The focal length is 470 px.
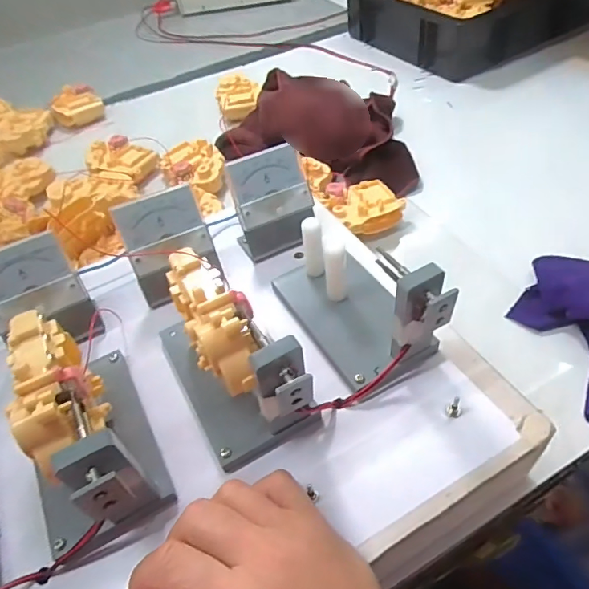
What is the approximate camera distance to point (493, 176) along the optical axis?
55.9 cm

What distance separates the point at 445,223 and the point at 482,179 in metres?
0.09

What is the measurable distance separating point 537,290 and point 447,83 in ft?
1.41

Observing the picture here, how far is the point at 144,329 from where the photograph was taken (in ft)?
1.19

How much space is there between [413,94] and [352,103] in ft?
0.51

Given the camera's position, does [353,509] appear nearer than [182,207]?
Yes

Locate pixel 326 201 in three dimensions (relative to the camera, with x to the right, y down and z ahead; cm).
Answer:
(3.4, -9.7, 49.6)

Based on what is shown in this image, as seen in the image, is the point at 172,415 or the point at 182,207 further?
the point at 182,207

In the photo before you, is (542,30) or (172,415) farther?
(542,30)

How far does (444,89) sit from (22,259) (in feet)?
2.06

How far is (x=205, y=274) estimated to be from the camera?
290mm

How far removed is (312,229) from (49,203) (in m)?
0.39

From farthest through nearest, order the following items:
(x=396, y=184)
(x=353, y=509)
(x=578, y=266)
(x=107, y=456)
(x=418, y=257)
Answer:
(x=396, y=184) > (x=418, y=257) > (x=578, y=266) > (x=353, y=509) > (x=107, y=456)

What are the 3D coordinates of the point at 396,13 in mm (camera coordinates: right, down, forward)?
(163, -451, 759)

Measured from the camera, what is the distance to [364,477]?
279mm

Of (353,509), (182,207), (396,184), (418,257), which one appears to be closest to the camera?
(353,509)

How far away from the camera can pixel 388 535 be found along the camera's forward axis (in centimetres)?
25.6

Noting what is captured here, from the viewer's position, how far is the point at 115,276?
16.18 inches

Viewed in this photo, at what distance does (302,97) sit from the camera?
58.1 cm

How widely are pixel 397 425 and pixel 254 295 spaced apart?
5.89 inches

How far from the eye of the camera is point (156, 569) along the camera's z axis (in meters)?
0.21

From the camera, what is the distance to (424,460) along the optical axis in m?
0.28

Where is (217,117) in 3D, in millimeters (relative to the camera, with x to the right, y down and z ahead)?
(-110, -255, 682)
